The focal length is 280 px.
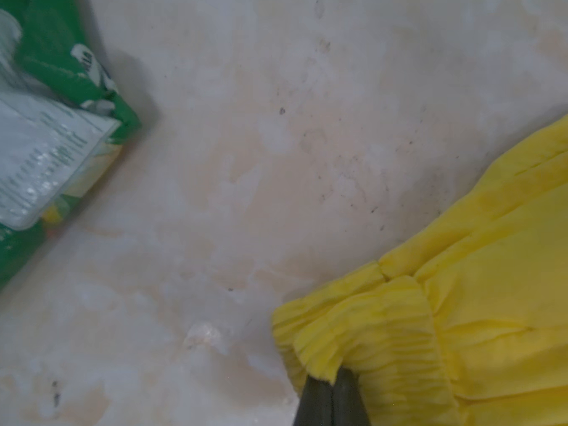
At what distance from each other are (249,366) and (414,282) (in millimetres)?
75

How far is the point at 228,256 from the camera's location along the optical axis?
122mm

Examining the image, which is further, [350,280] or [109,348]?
[109,348]

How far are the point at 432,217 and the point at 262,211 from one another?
7.3 centimetres

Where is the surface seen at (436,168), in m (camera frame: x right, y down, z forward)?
(0.067, -0.018, 0.116)

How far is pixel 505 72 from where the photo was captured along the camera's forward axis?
11.4cm

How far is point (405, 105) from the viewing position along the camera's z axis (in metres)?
0.12

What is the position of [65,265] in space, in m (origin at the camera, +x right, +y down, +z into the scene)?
(-0.087, 0.020, 0.126)

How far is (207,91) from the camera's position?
12.2 cm

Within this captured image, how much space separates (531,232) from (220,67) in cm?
14.0

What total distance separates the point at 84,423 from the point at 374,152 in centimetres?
15.8

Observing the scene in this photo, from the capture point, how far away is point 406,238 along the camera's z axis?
0.384ft

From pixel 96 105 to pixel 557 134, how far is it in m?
0.18

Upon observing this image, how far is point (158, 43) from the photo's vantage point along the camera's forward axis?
4.83 inches

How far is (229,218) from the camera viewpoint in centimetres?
12.2

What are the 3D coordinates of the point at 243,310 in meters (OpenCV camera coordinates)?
(-0.016, 0.038, 0.122)

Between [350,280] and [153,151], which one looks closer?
[350,280]

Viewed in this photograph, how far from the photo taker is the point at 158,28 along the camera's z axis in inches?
4.83

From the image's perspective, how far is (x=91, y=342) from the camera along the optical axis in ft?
0.41
